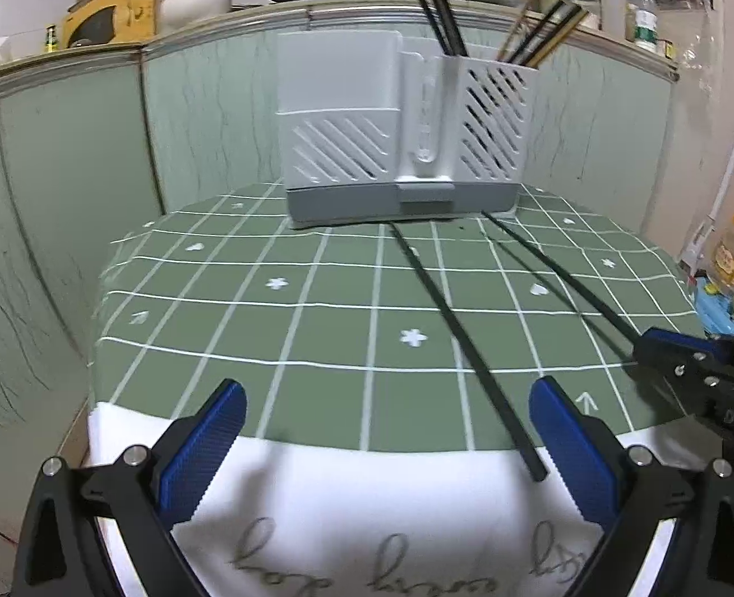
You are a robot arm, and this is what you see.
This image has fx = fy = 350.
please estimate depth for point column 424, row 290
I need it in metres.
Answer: approximately 0.237 metres
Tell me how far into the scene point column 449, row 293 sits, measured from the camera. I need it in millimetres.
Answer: approximately 235 millimetres
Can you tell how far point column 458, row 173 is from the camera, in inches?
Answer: approximately 12.0 inches
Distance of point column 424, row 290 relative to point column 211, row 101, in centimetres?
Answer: approximately 73.3 centimetres
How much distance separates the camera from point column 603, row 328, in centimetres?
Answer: approximately 20.1 centimetres
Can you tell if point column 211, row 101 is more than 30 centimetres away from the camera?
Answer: yes
